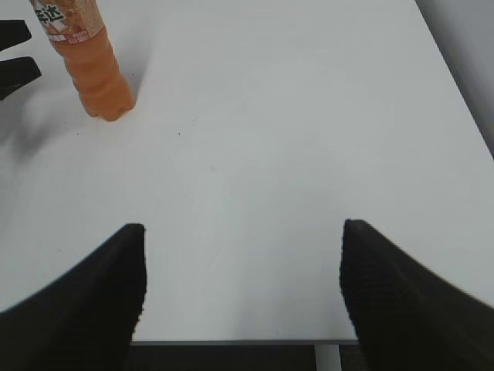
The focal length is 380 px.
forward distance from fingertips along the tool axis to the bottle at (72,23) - 0.316 m
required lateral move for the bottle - left
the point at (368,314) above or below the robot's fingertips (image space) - below
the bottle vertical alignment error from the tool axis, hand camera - 0.049 m up
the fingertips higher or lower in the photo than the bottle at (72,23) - lower
